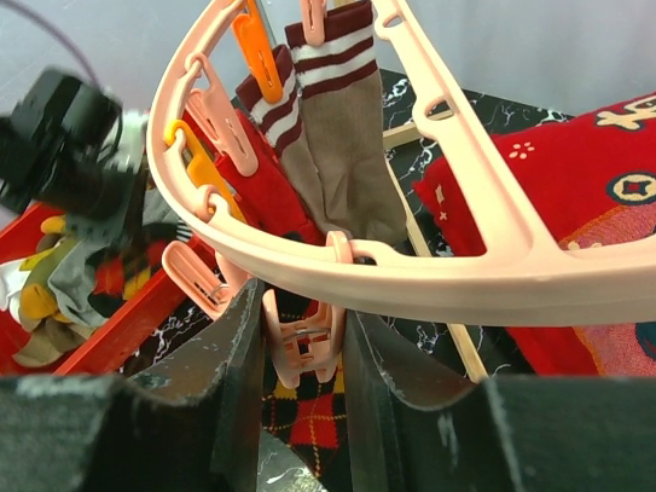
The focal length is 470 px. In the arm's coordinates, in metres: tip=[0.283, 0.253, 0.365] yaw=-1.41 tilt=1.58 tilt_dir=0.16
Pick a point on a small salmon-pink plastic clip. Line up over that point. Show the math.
Small salmon-pink plastic clip: pixel (319, 333)
Spot straight below the gripper: (306, 297)
Offset right in the image ≈ 0.005 m
Offset up in the image ≈ -0.016 m
Image right, in the arm's axes = (cos(yaw), sin(yaw)) = (cos(-1.41), sin(-1.41)) = (0.160, -0.987)
Image up, in the arm's axes = (-sin(yaw), cos(yaw)) = (0.987, 0.160)
Move = offset right × image right + offset up × image up = 0.005 × (0.160, -0.987) + (-0.016) × (0.987, 0.160) = (-0.015, -0.007) m
New position = tip + move = (0.283, 0.253) + (-0.015, -0.007) = (0.268, 0.246) m
Length of the move = √((-0.015)² + (-0.007)²) = 0.017 m
Already lined up (within 0.02 m)? 0.017 < 0.02, so yes
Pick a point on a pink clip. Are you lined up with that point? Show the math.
Pink clip: pixel (208, 104)
Spot straight below the gripper: (306, 297)
Offset right in the image ≈ -0.047 m
Offset up in the image ≈ 0.114 m
Image right, in the arm's axes = (cos(yaw), sin(yaw)) = (cos(-1.41), sin(-1.41)) = (0.160, -0.987)
Image up, in the arm's axes = (-sin(yaw), cos(yaw)) = (0.987, 0.160)
Move = offset right × image right + offset up × image up = -0.047 × (0.160, -0.987) + 0.114 × (0.987, 0.160) = (0.105, 0.065) m
New position = tip + move = (0.283, 0.253) + (0.105, 0.065) = (0.388, 0.318) m
Length of the move = √(0.105² + 0.065²) = 0.123 m
Lined up (within 0.02 m)? 0.123 ≥ 0.02, so no
